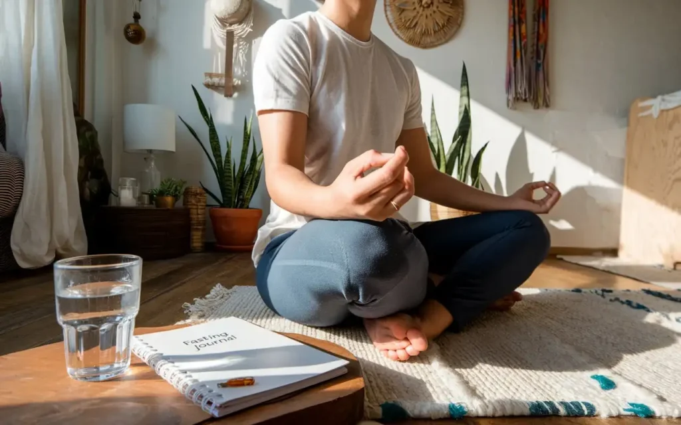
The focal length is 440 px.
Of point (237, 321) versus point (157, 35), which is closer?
point (237, 321)

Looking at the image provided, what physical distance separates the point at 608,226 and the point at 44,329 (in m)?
2.83

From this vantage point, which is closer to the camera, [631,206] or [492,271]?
[492,271]

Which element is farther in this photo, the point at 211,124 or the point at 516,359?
the point at 211,124

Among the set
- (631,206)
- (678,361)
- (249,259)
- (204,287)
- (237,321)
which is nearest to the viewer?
(237,321)

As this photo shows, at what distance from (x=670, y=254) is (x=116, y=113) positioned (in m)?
3.02

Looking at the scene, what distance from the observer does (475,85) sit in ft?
8.73

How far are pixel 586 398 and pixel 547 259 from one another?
204 cm

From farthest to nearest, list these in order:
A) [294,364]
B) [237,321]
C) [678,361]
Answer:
[678,361]
[237,321]
[294,364]

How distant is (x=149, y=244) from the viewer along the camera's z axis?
6.56 ft

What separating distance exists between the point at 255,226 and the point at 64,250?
2.96 ft

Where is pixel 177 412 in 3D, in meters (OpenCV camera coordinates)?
(-0.15, 0.18, 0.40)

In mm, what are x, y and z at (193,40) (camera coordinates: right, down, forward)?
(-859, -1011, 2572)

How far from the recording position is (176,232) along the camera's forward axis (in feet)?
6.86

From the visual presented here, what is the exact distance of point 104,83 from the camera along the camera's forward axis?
8.04 ft

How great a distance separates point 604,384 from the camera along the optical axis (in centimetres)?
65

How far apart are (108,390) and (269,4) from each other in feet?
8.47

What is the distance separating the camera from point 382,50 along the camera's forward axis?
100 cm

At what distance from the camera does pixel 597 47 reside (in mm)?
2660

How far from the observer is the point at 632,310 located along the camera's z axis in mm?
1152

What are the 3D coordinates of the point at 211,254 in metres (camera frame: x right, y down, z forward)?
(-0.66, 0.21, 2.26)

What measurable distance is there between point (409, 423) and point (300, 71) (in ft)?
2.01

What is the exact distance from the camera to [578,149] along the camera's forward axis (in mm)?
2658
